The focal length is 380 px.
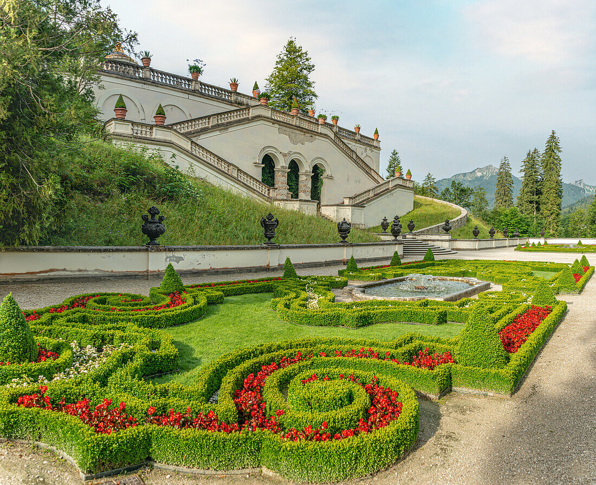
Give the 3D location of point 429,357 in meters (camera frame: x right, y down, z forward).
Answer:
(1.65, 1.45, 4.76)

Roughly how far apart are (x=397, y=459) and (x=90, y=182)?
14777 millimetres

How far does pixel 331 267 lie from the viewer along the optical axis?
634 inches

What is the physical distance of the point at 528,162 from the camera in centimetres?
6141

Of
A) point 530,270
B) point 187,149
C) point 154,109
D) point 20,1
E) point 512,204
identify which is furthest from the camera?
point 512,204

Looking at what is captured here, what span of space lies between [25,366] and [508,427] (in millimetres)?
4881

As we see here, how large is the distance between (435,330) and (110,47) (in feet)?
38.5

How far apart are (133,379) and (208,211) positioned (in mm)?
12553

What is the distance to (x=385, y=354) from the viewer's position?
477cm

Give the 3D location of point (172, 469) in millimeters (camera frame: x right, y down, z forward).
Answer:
(-976, 1760, 2930)

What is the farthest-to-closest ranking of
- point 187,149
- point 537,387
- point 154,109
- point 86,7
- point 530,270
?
point 154,109
point 187,149
point 530,270
point 86,7
point 537,387

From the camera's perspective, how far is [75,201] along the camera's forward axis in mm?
13133

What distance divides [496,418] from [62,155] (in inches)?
438

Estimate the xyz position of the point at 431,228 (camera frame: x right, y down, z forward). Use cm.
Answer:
(1094, -115, 3095)

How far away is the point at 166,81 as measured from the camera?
26.3 meters

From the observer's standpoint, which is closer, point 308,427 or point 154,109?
point 308,427

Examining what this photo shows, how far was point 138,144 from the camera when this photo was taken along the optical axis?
17.9 meters

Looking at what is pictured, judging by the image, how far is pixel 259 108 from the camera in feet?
86.9

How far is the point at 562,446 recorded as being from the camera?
3225mm

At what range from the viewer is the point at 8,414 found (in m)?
3.24

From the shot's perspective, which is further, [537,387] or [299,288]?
[299,288]

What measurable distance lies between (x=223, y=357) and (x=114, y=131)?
1644 centimetres

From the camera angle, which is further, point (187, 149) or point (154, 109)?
point (154, 109)
